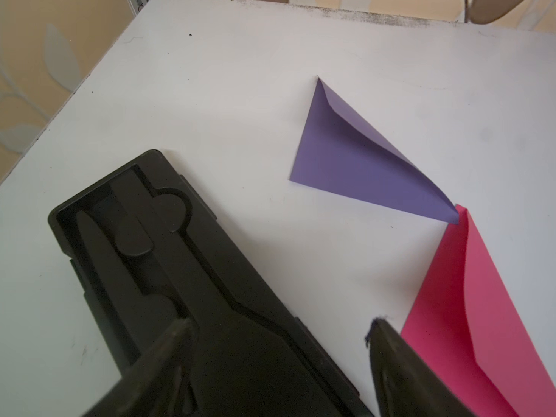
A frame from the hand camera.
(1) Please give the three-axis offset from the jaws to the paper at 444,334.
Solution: Right 10.9 centimetres / down 6.9 centimetres / forward 4.7 centimetres
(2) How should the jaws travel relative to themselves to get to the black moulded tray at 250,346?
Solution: Left 1.8 centimetres / down 6.0 centimetres / forward 3.3 centimetres
